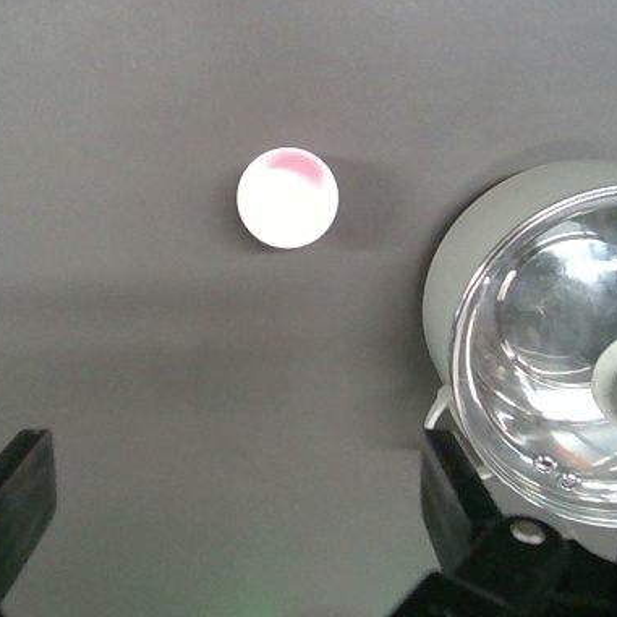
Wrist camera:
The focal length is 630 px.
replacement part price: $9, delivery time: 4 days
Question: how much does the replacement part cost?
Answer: it costs $9

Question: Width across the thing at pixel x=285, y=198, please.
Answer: Roughly 8.0 centimetres.

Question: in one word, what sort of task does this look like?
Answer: cooking

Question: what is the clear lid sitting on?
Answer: on a pale grey-green pot

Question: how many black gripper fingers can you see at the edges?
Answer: there are two black gripper fingers.

